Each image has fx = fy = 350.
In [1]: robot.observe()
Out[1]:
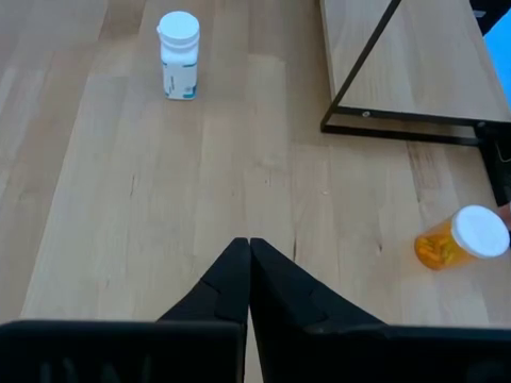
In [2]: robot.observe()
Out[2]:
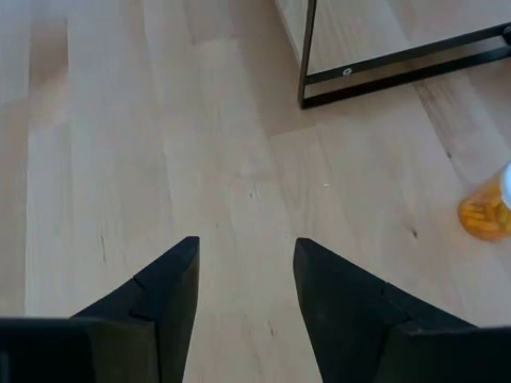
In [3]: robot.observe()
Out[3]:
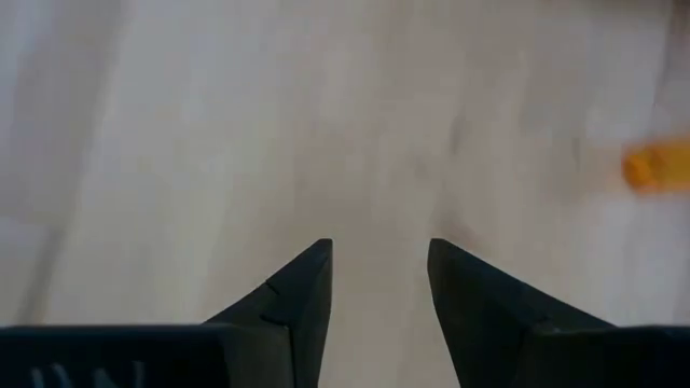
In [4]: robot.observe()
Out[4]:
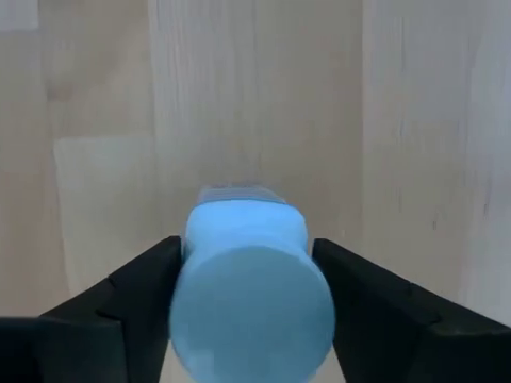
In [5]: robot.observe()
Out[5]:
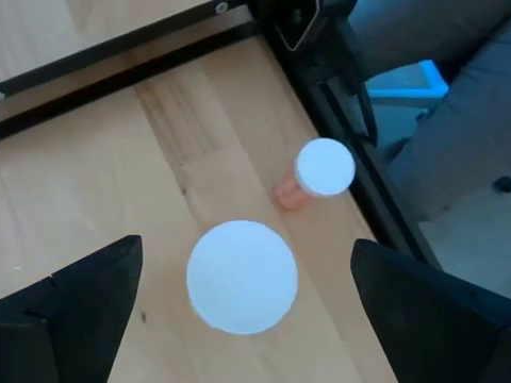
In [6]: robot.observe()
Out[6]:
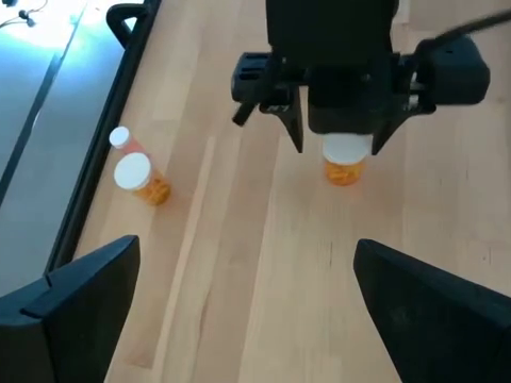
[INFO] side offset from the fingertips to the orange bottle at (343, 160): Right by 110 millimeters
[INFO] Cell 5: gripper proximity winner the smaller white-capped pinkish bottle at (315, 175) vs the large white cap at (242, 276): The large white cap
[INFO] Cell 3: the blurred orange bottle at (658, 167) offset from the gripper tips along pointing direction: 125 millimeters
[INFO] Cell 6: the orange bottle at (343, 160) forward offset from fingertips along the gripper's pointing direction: 224 millimeters
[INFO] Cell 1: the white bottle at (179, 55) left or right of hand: Left
